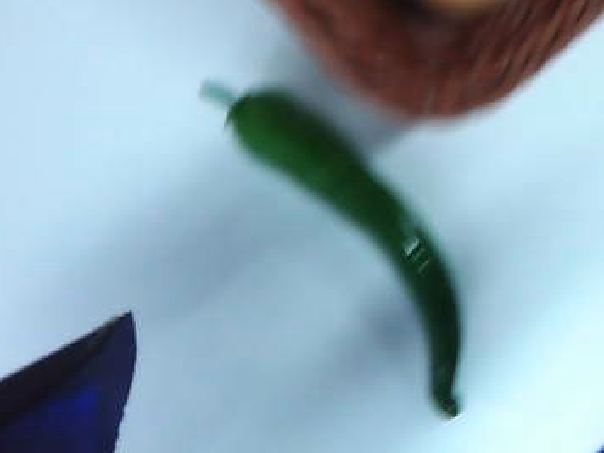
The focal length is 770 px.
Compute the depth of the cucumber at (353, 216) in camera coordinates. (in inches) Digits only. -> 12.5
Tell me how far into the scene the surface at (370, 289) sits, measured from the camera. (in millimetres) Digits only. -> 340
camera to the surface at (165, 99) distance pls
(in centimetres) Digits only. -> 36.3
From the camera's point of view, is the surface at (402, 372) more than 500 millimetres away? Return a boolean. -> False
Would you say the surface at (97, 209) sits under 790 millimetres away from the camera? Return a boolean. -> True
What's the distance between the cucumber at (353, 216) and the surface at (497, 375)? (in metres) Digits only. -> 0.095
